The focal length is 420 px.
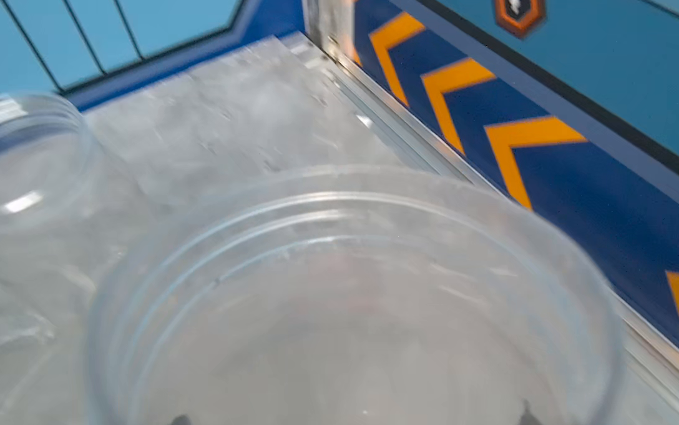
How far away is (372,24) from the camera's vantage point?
43.2cm

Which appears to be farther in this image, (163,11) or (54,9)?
(163,11)

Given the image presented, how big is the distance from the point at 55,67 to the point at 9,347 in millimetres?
219

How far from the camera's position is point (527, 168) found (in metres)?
0.342

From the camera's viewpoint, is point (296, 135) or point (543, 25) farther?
point (296, 135)

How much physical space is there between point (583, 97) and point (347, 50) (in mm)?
281

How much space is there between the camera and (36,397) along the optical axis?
9.72 inches

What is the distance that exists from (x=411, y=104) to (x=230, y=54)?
199 millimetres

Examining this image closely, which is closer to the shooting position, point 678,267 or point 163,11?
point 678,267

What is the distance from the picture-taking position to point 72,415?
24.0 centimetres

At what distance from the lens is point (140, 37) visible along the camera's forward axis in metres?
0.388

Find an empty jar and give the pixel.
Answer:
(339,355)

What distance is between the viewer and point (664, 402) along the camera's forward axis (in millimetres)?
234

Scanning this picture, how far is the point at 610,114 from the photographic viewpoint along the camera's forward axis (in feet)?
0.856

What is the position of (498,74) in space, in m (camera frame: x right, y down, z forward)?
(0.125, -0.101, 0.322)

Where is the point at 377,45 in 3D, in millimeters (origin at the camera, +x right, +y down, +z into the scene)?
(41, -166, 441)

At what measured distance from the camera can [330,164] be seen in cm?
34.0

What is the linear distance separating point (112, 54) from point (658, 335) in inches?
19.49
